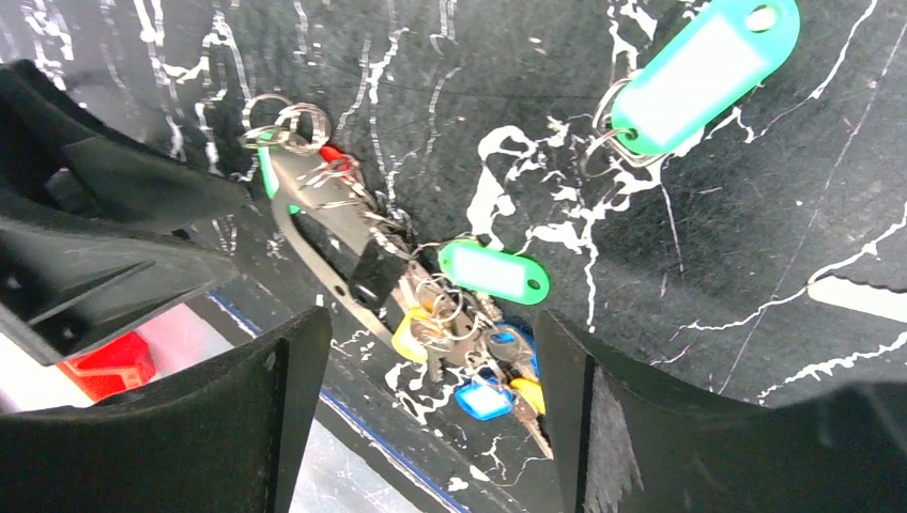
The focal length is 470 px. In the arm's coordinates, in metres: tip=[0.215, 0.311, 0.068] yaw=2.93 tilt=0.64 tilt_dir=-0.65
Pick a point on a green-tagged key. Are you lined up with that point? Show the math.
Green-tagged key: at (489, 271)
Going straight down, the gripper lands at: (507, 241)
Gap right in the image ≈ -0.005 m
Gap up in the image ≈ -0.014 m
Image right, in the arm's axes = (cos(yaw), sin(yaw)) = (cos(2.93), sin(2.93)) = (-0.978, 0.210)
Image up, in the arm's axes = (-sin(yaw), cos(yaw)) = (-0.210, -0.978)
Move = gap right * image right + gap up * image up = -0.005 * (-0.978, 0.210) + (-0.014) * (-0.210, -0.978) = (0.008, 0.013) m
Target = tip + move = (0.215, 0.311) + (0.008, 0.013) = (0.223, 0.324) m
Distance to move = sqrt(0.008^2 + 0.013^2) = 0.015 m
Lined up (within 0.02 m)? 0.015 < 0.02, so yes
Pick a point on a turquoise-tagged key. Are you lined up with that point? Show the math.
Turquoise-tagged key: at (732, 47)
Going straight down, the gripper lands at: (507, 241)
Gap right in the image ≈ 0.058 m
Gap up in the image ≈ 0.079 m
Image right, in the arm's axes = (cos(yaw), sin(yaw)) = (cos(2.93), sin(2.93)) = (-0.978, 0.210)
Image up, in the arm's axes = (-sin(yaw), cos(yaw)) = (-0.210, -0.978)
Move = gap right * image right + gap up * image up = 0.058 * (-0.978, 0.210) + 0.079 * (-0.210, -0.978) = (-0.073, -0.065) m
Target = tip + move = (0.215, 0.311) + (-0.073, -0.065) = (0.142, 0.246) m
Distance to move = sqrt((-0.073)^2 + (-0.065)^2) = 0.098 m
Lined up (within 0.02 m)? 0.098 >= 0.02, so no
